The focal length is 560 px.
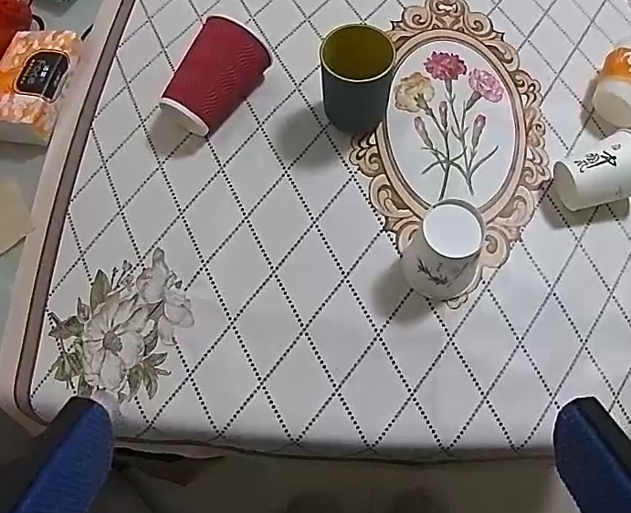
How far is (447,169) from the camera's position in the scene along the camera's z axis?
0.566 meters

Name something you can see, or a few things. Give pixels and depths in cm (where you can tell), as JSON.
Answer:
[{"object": "red ribbed paper cup", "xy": [215, 73], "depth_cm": 54.0}, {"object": "patterned tablecloth", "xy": [290, 312], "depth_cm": 52.3}, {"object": "orange-and-white cup", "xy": [626, 81], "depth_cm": 52.5}, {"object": "tissue box", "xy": [30, 86], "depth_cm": 56.4}, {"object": "white floral cup", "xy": [444, 250], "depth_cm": 44.5}, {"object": "dark green cup", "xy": [355, 76]}]

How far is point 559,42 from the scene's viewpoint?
621 millimetres

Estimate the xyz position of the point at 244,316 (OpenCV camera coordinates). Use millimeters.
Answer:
(-67, 56, 523)

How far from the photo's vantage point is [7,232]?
1.849 ft

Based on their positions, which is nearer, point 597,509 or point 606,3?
point 597,509

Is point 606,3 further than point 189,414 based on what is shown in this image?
Yes

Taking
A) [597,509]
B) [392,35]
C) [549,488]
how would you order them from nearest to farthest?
[597,509], [392,35], [549,488]

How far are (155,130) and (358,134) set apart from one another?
224 millimetres

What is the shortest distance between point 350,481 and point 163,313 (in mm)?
759

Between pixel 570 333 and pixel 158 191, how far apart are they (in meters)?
0.441

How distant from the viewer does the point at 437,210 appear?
0.459 metres

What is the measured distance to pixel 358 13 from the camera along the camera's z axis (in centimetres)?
64.2

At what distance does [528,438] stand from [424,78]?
0.401 m

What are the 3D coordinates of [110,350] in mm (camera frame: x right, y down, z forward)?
(-199, 92, 516)

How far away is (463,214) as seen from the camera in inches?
17.99

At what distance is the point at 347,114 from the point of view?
1.772ft

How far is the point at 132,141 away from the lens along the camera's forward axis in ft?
1.946
